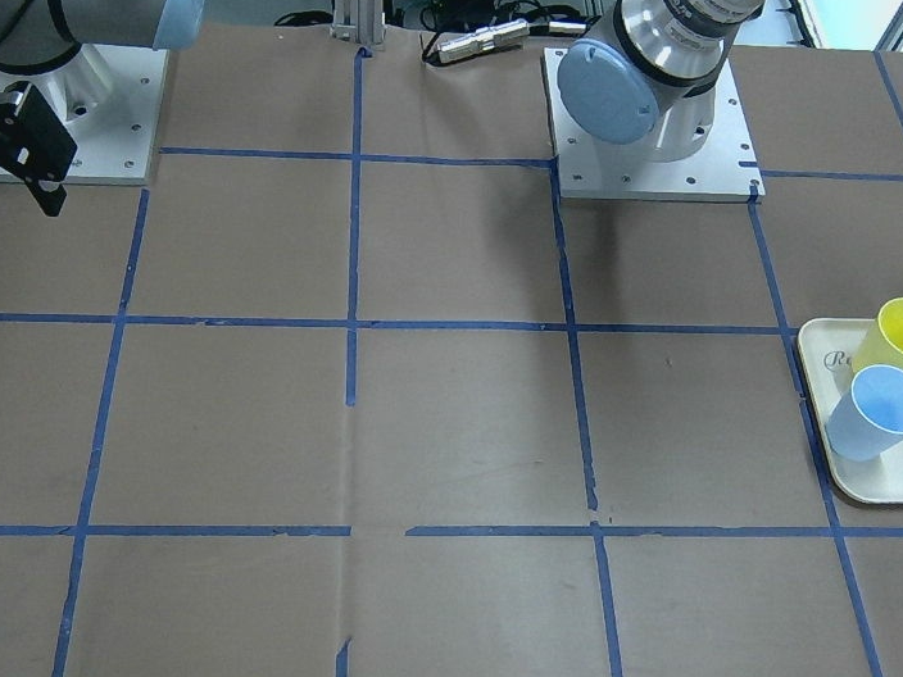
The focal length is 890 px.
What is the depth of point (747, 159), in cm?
110.0
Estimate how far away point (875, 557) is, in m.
0.86
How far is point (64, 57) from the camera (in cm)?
100.1
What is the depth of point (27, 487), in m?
0.86
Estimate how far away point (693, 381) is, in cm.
95.2
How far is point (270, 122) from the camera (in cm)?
111.1
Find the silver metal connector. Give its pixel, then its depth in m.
(488, 37), 1.182 m
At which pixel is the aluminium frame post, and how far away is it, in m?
(359, 16), 1.160 m
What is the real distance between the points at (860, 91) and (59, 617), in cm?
115.3
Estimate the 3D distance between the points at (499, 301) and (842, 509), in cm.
40.9
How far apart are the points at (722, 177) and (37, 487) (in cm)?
84.9
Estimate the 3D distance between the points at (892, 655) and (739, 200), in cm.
54.7
